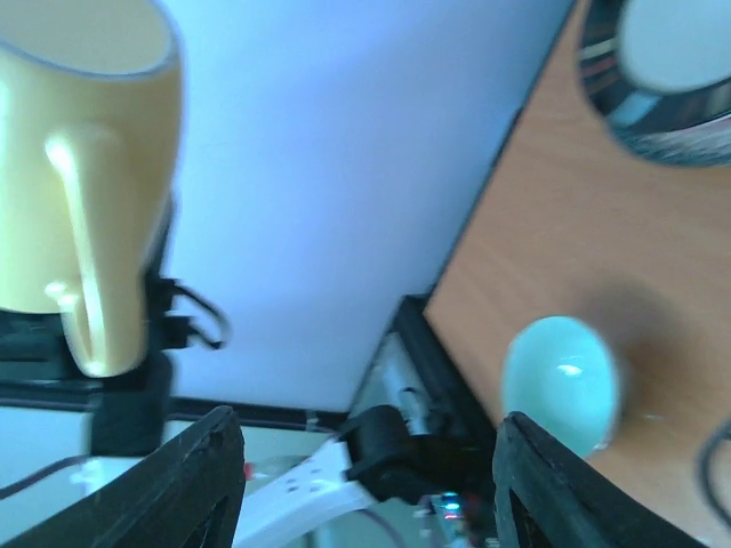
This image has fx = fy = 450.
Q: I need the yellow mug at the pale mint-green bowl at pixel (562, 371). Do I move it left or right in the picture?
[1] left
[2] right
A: [2]
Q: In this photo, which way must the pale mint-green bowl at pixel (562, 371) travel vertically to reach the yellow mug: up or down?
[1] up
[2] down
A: [1]
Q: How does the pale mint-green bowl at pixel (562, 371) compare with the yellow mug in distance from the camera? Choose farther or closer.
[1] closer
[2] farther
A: [2]
